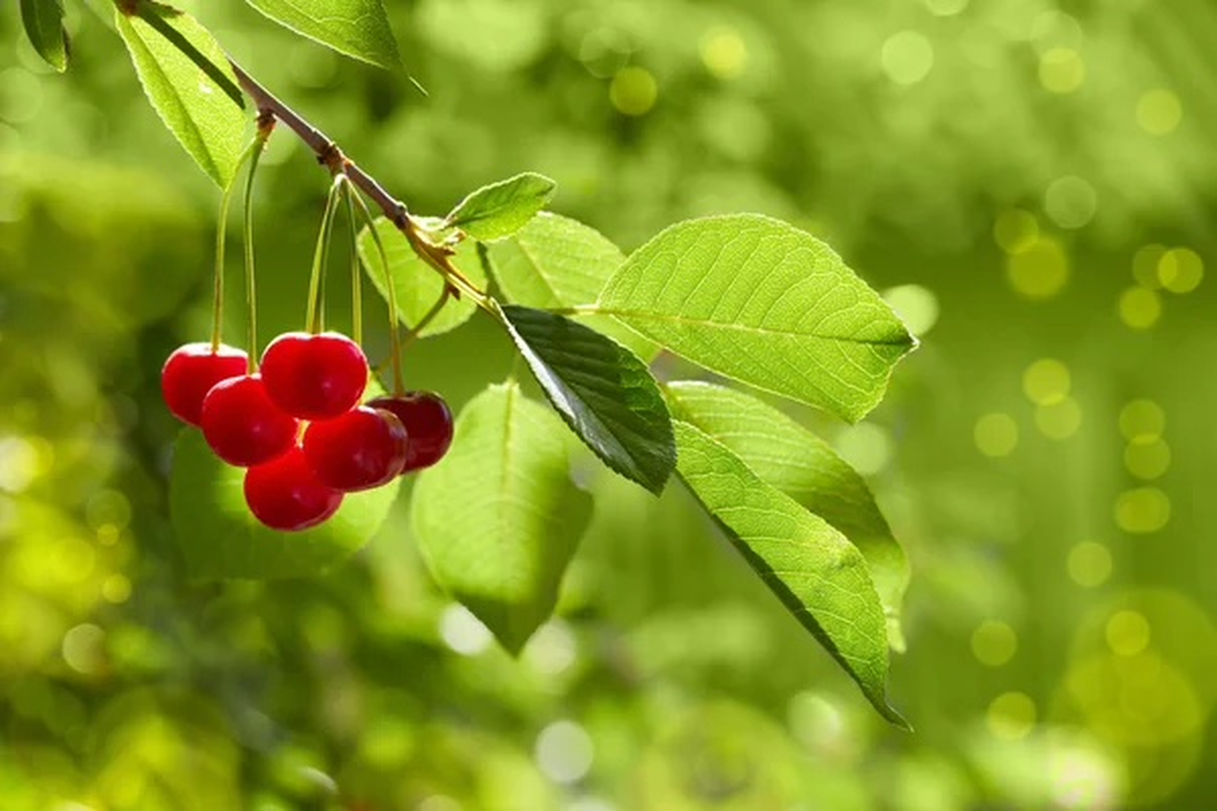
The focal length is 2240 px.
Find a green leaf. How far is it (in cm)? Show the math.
Location: (761, 309)
Edge pixels: (627, 260), (899, 357)
Apparent span = √((899 - 627)² + (357 - 260)²) = 289 px
Physical span ≈ 5.4 cm
Distance = focal length · physical span / apparent span = 2240 · 5.4 / 289 = 41.9 cm
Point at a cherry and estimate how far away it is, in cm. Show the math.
Location: (355, 449)
Edge pixels: (305, 455), (406, 443)
Apparent span = √((406 - 305)² + (455 - 443)²) = 102 px
Physical span ≈ 2.0 cm
Distance = focal length · physical span / apparent span = 2240 · 2.0 / 102 = 43.9 cm
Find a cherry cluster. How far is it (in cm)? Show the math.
Location: (303, 422)
Edge pixels: (161, 388), (441, 457)
Apparent span = √((441 - 161)² + (457 - 388)²) = 288 px
Physical span ≈ 5.8 cm
Distance = focal length · physical span / apparent span = 2240 · 5.8 / 288 = 45.1 cm
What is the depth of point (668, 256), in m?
0.42
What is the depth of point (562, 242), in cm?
47.8
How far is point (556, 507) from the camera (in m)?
0.49
